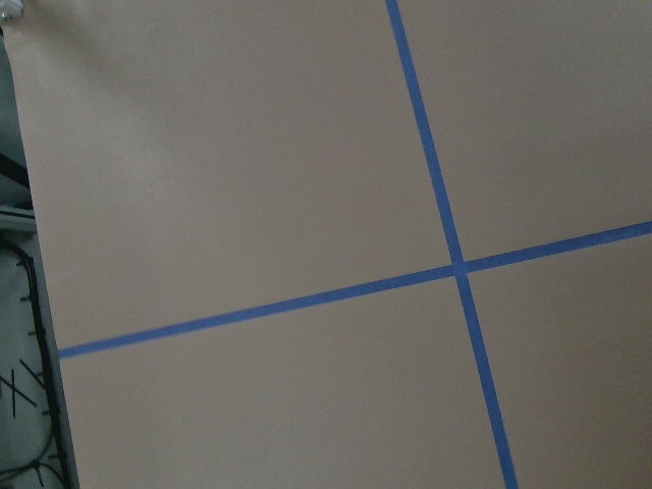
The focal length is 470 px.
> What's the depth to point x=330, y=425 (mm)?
418 mm.
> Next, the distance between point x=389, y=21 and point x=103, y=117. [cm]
29.6 cm.
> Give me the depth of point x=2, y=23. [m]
0.508 m.
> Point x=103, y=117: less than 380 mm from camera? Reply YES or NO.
NO.
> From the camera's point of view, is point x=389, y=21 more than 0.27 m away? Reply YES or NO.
YES.
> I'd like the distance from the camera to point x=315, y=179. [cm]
43.4 cm.
